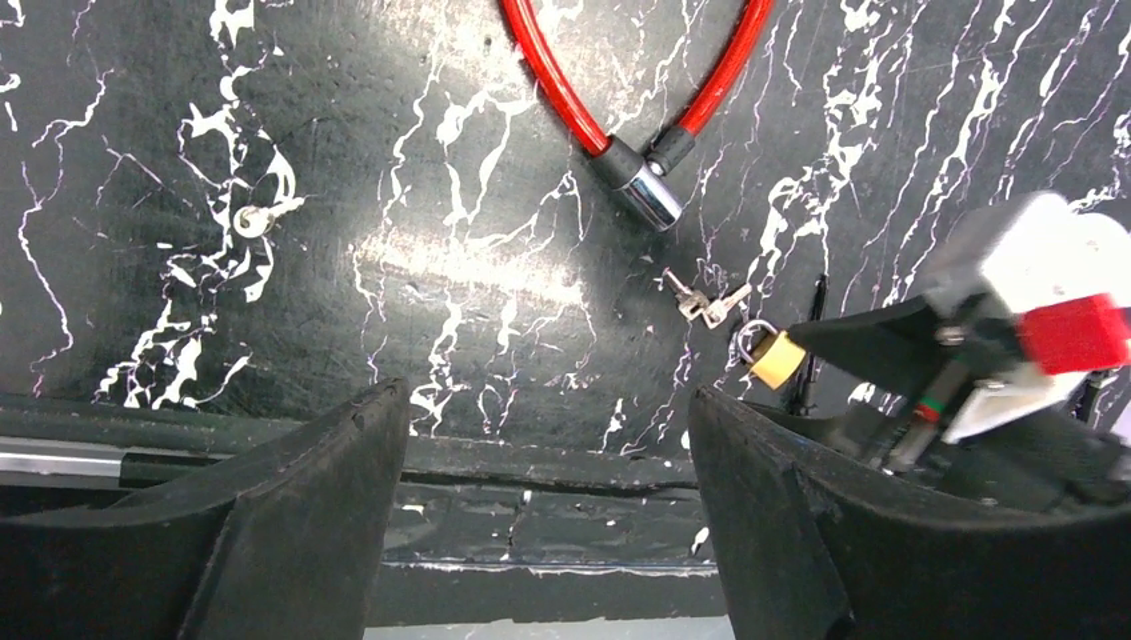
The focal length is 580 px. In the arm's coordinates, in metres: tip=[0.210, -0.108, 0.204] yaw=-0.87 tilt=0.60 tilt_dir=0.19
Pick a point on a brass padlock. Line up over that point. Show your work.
Brass padlock: pixel (775, 359)
Going straight down, the gripper lands at: (441, 239)
Gap right in the picture ≈ 0.228 m
Gap up in the picture ≈ -0.098 m
Picture right, in the arm's axes = (cos(yaw), sin(yaw)) = (cos(-0.87), sin(-0.87)) = (0.645, -0.764)
Picture up, in the arm's axes = (-sin(yaw), cos(yaw)) = (0.764, 0.645)
Move = gap right * picture right + gap up * picture up = 0.228 * (0.645, -0.764) + (-0.098) * (0.764, 0.645) = (0.072, -0.237) m
Target = tip + move = (0.210, -0.108) + (0.072, -0.237) = (0.282, -0.345) m
Length of the move = sqrt(0.072^2 + (-0.237)^2) = 0.248 m
Lined up before moving (within 0.02 m)? 0.248 >= 0.02, so no
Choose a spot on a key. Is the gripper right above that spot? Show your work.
Key: pixel (716, 312)
Going straight down, the gripper lands at: (441, 239)
Gap right in the picture ≈ 0.180 m
Gap up in the picture ≈ -0.061 m
Picture right, in the arm's axes = (cos(yaw), sin(yaw)) = (cos(-0.87), sin(-0.87)) = (0.645, -0.764)
Picture up, in the arm's axes = (-sin(yaw), cos(yaw)) = (0.764, 0.645)
Move = gap right * picture right + gap up * picture up = 0.180 * (0.645, -0.764) + (-0.061) * (0.764, 0.645) = (0.069, -0.177) m
Target = tip + move = (0.210, -0.108) + (0.069, -0.177) = (0.279, -0.285) m
Length of the move = sqrt(0.069^2 + (-0.177)^2) = 0.190 m
Lined up (within 0.02 m)? 0.190 >= 0.02, so no
